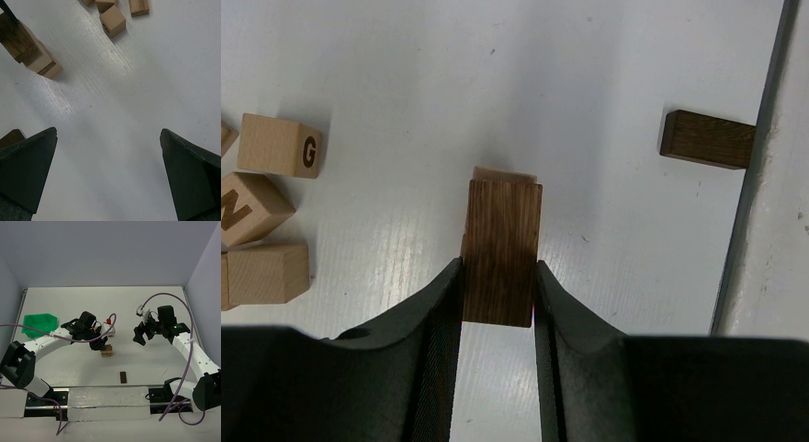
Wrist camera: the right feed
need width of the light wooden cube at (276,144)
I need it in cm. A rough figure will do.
About 3 cm.
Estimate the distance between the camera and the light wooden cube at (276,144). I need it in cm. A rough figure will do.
About 19 cm.
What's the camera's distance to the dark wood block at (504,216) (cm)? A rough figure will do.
About 15 cm.
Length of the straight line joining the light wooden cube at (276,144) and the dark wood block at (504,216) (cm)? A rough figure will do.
About 14 cm.
